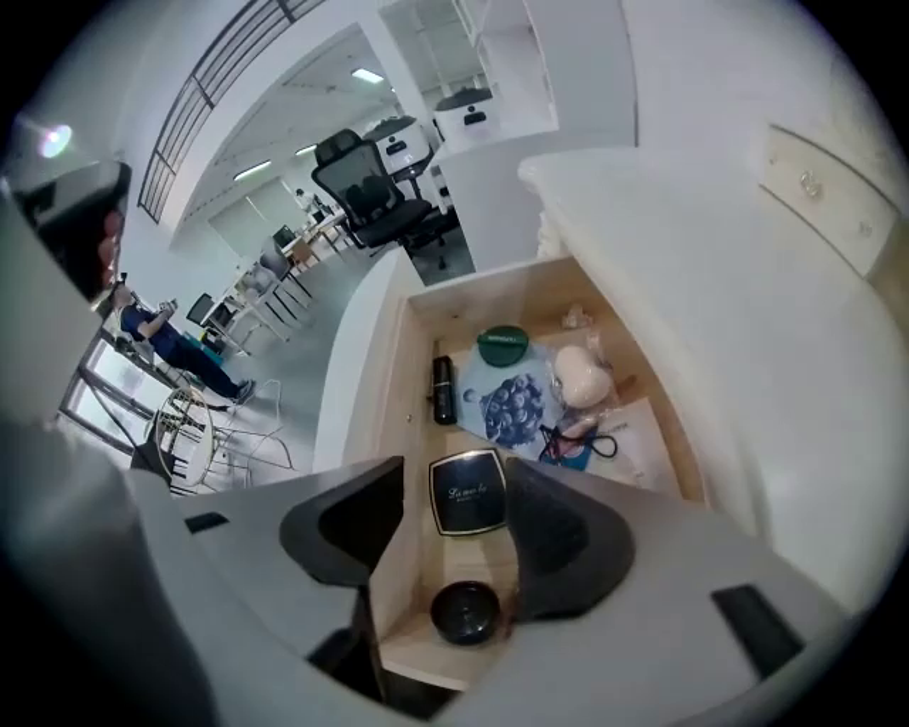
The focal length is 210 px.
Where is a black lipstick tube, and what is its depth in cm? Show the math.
Position in the image: (443, 389)
Edges: (440, 357), (446, 424)
Span in the image = sqrt((446 - 440)^2 + (424 - 357)^2) = 67 px
Physical span: about 7.3 cm
Distance from the camera = focal length * physical span / span in the image = 210 * 7.3 / 67 = 22.9 cm
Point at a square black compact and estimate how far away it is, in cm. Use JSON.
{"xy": [467, 492], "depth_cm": 15.6}
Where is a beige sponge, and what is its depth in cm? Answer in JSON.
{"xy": [580, 376], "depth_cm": 16.8}
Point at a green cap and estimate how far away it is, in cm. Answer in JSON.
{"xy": [503, 344], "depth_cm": 23.3}
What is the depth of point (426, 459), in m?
0.197
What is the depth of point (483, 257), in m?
0.748
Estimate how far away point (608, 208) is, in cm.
10.9
